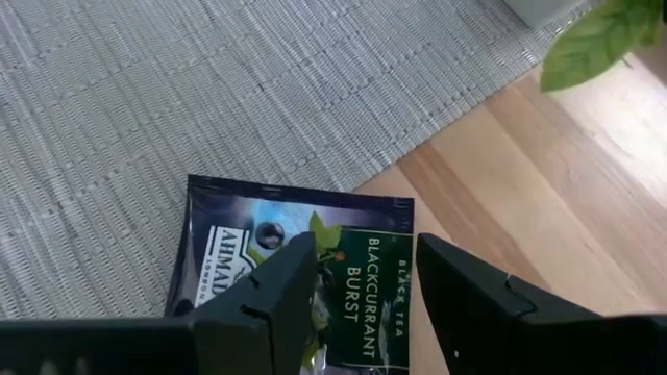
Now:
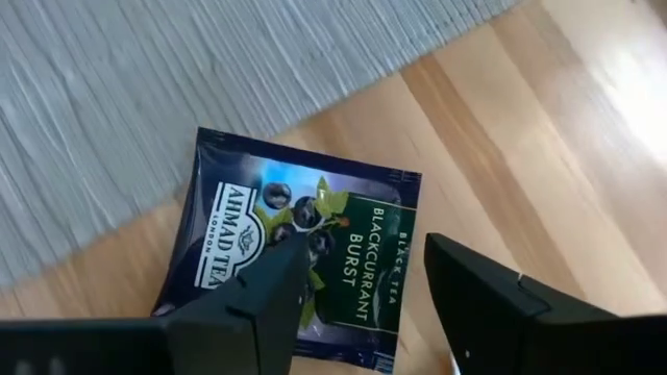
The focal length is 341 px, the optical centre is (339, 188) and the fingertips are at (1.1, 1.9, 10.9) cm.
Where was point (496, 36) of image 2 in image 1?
[492, 117]
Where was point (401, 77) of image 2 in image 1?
[399, 169]
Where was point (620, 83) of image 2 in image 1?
[632, 151]
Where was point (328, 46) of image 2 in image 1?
[321, 145]
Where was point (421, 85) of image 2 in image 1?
[421, 177]
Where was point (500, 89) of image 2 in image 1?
[502, 168]
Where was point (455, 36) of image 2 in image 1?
[450, 121]
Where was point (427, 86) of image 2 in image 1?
[427, 177]
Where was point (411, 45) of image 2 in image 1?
[405, 135]
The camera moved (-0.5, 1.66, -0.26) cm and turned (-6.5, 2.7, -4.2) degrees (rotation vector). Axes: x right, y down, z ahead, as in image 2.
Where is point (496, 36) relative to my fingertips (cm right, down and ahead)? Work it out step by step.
Match in image 1: (492, 117)
Lens distortion: small
Corrected for the turn = (492, 117) rotated by (6.5, -2.7, 4.2) degrees = (483, 89)
Parallax in y = 89 − 36 = 53 px
Pixels from centre = 89 − 188 = -99 px
Depth = (focal length × move down − pixels from centre × move ahead) ÷ parallax = (341 × 1.66 − (-99) × (-0.26)) ÷ 53 = (566.06 − 25.74) ÷ 53 = 540.32 ÷ 53 = 10.2 cm
Right of the camera = (x − centre x) × depth ÷ focal length = (496 − 339) × 10.2 ÷ 341 = 4.7 cm
Down from the camera = (y − centre y) × depth ÷ focal length = (36 − 188) × 10.2 ÷ 341 = -4.5 cm
Offset = (right, down, depth) − fingertips = (4.7, -4.5, 10.2) − (1.1, 1.9, 10.9) = (3.6, -6.4, -0.7) cm
Would the fingertips close on that exact spot? no
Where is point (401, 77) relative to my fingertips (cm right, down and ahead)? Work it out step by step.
Match in image 1: (399, 169)
Lens distortion: small
Corrected for the turn = (399, 169) rotated by (6.5, -2.7, 4.2) degrees = (386, 134)
Parallax in y = 134 − 77 = 57 px
Pixels from centre = 134 − 188 = -54 px
Depth = (focal length × move down − pixels from centre × move ahead) ÷ parallax = (341 × 1.66 − (-54) × (-0.26)) ÷ 57 = (566.06 − 14.04) ÷ 57 = 552.02 ÷ 57 = 9.7 cm
Right of the camera = (x − centre x) × depth ÷ focal length = (401 − 339) × 9.7 ÷ 341 = 1.8 cm
Down from the camera = (y − centre y) × depth ÷ focal length = (77 − 188) × 9.7 ÷ 341 = -3.2 cm
Offset = (right, down, depth) − fingertips = (1.8, -3.2, 9.7) − (1.1, 1.9, 10.9) = (0.7, -5.1, -1.2) cm
Would the fingertips close on that exact spot? no
